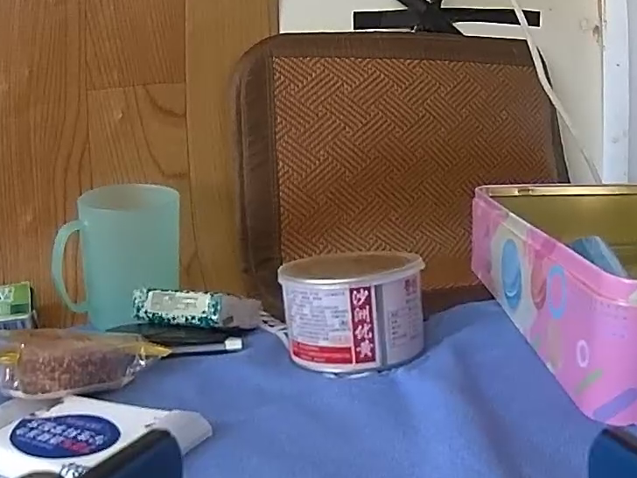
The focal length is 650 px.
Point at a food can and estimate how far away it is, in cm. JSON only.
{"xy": [353, 308], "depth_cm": 35.9}
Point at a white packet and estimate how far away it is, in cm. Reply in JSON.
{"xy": [77, 435], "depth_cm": 26.0}
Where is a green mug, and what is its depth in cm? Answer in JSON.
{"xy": [125, 251], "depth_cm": 45.0}
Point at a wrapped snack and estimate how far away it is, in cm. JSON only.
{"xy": [64, 369], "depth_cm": 31.5}
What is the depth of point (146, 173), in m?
0.547
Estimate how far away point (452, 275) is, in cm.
64.2
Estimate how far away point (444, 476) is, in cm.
25.2
